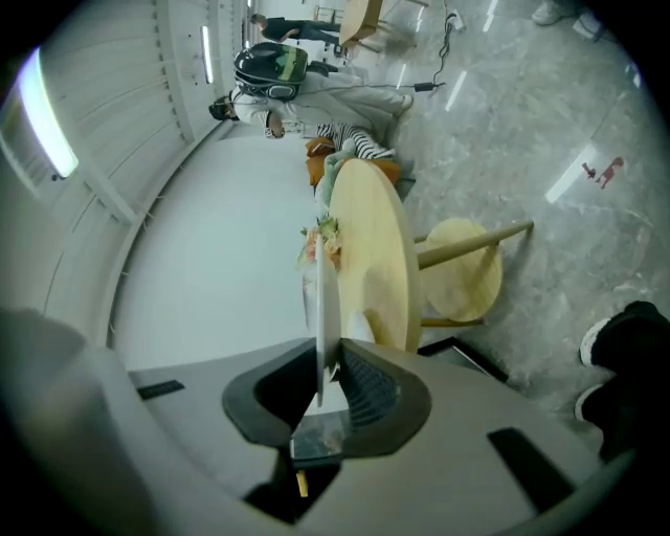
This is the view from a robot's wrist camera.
lens-to-point (x=415, y=330) distance (mm):
131
camera depth of point (x=439, y=352) (mm):
665
point (x=377, y=133) vs point (x=341, y=236) farther:
point (x=377, y=133)
